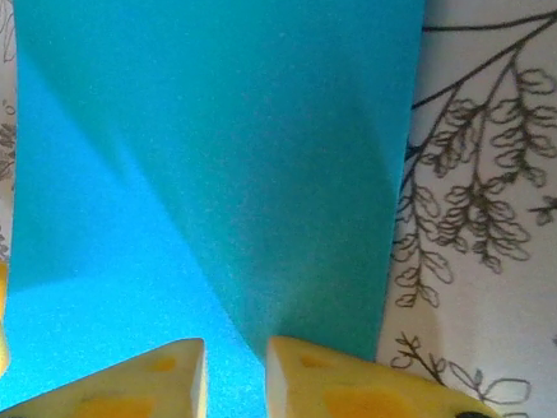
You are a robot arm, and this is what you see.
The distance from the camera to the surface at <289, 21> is 68 millimetres.
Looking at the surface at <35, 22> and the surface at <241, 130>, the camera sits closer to the surface at <241, 130>.
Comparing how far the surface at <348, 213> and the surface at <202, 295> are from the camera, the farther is the surface at <202, 295>.
